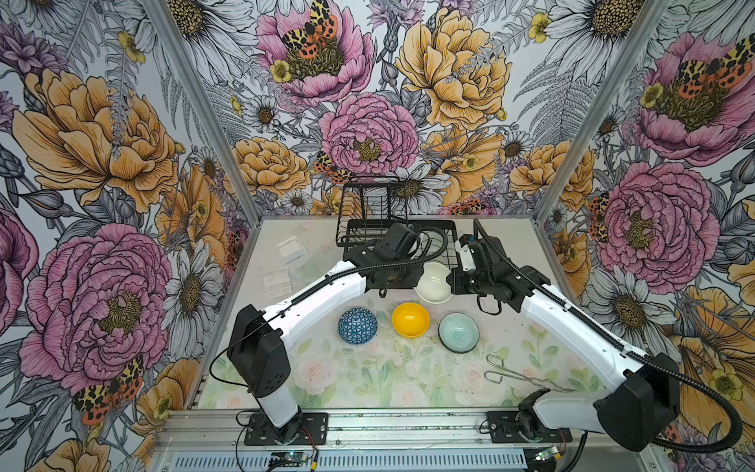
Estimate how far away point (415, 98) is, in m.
0.917
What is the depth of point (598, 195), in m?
0.945
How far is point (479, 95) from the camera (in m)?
0.908
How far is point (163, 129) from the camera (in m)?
0.760
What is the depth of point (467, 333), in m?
0.876
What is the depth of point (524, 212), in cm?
128.0
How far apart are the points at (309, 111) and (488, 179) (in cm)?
68.6
